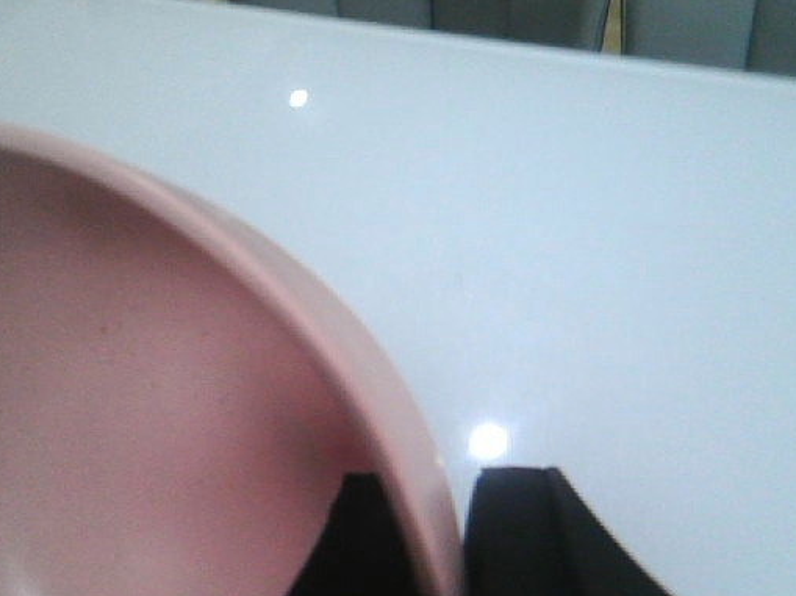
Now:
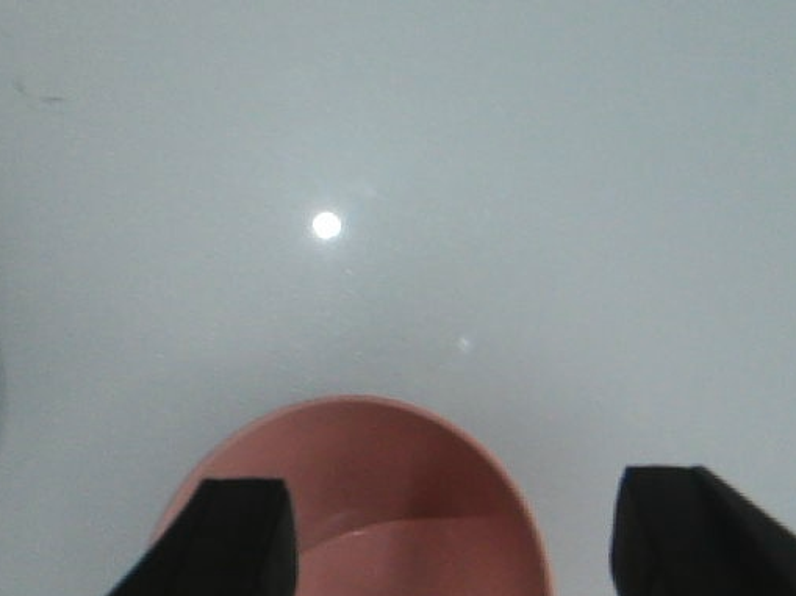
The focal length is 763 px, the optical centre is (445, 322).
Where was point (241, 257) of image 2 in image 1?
out of view
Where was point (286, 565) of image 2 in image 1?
on the gripper
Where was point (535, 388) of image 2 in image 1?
out of view
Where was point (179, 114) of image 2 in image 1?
[450, 459]
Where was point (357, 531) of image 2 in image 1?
out of view
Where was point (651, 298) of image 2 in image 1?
out of view
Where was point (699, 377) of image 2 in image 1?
out of view
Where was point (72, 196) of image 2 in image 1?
hidden
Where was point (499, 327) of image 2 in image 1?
out of view
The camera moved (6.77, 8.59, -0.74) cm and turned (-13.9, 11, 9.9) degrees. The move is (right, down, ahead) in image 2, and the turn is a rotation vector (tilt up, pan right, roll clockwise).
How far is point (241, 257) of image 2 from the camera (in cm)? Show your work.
Same point in image 1: out of view, so can't triangulate
Depth by eye ≈ 35.3 cm
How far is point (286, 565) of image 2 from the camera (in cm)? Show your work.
Same point in image 1: it moves with the camera, so can't triangulate
Depth by eye ≈ 10.5 cm
